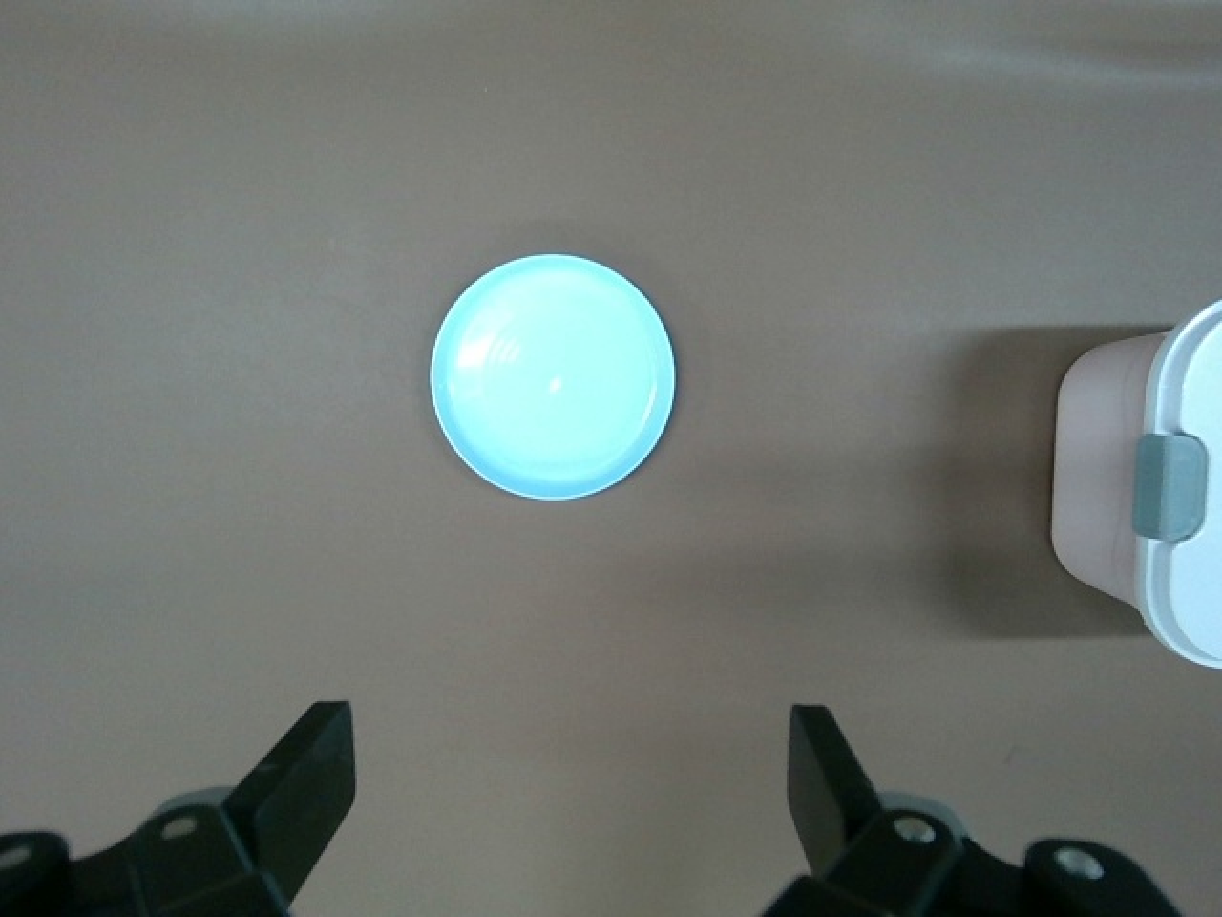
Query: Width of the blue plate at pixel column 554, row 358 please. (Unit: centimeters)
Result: roughly 18.6 cm
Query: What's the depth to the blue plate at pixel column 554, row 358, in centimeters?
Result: roughly 57.5 cm
